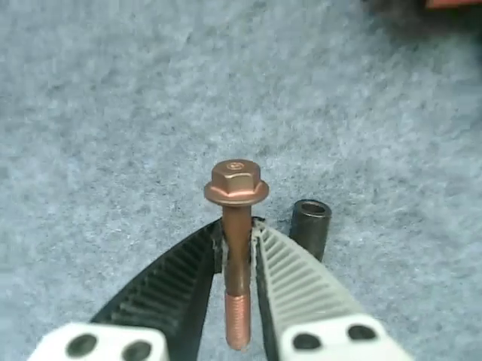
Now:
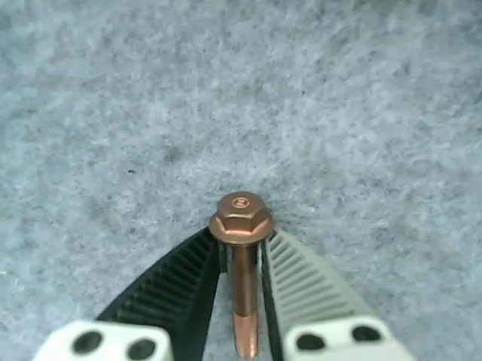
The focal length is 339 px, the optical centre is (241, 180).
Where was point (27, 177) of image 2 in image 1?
[156, 162]
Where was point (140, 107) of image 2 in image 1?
[242, 117]
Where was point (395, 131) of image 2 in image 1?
[411, 138]
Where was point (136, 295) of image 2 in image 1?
on the gripper
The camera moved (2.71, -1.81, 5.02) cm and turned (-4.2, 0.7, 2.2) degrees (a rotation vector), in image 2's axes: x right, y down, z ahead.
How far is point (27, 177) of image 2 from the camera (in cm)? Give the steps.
Match in image 1: (156, 162)
Lens distortion: small
Corrected for the turn = (156, 162) rotated by (4.2, -0.7, -2.2) degrees = (150, 140)
Disparity in x = 150 - 27 = 123 px
Pixels from centre = 150 - 241 = -91 px
Depth = (focal length × move right - pixels from centre × move ahead) / disparity = (339 × 2.71 - (-91) × 5.02) / 123 = (918.69 - (-456.82)) / 123 = 1375.51 / 123 = 11.2 cm
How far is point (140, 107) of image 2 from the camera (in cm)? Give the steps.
Match in image 1: (242, 117)
Lens distortion: small
Corrected for the turn = (242, 117) rotated by (4.2, -0.7, -2.2) degrees = (235, 91)
Disparity in x = 235 - 140 = 95 px
Pixels from centre = 235 - 241 = -6 px
Depth = (focal length × move right - pixels from centre × move ahead) / disparity = (339 × 2.71 - (-6) × 5.02) / 95 = (918.69 - (-30.12)) / 95 = 948.81 / 95 = 10.0 cm
